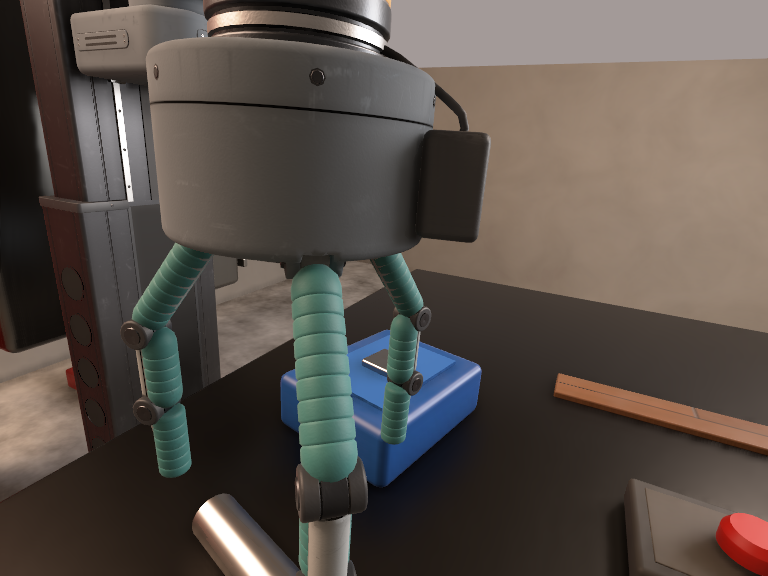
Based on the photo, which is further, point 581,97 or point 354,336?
point 581,97

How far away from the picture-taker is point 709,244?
105.36 inches

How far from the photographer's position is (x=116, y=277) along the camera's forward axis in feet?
2.39

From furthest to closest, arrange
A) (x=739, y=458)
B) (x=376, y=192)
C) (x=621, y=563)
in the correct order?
(x=739, y=458) > (x=621, y=563) > (x=376, y=192)

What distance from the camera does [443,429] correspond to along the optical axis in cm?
38.7

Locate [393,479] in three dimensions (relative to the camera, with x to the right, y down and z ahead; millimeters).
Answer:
(8, 153, 337)

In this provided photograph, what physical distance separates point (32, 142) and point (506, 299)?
98.4 centimetres

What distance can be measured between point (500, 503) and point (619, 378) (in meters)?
0.30

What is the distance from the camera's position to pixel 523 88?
9.583ft

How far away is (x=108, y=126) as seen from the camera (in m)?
0.68

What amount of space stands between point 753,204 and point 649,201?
53.8 centimetres

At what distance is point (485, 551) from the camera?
286 mm

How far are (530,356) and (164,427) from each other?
0.48m

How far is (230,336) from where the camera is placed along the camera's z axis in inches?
87.37

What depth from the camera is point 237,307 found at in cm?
261.6

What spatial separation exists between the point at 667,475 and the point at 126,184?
2.758 ft

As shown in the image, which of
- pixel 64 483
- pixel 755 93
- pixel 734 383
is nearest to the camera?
pixel 64 483

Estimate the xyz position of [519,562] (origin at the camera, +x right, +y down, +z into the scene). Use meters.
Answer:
(0.090, 0.182, 0.279)

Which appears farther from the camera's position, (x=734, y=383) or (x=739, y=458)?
(x=734, y=383)

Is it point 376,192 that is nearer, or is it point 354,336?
point 376,192

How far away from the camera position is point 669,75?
2555 millimetres

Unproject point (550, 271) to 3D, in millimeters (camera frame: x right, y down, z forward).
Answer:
(1246, -124, 3146)

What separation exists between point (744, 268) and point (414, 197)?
10.987 feet
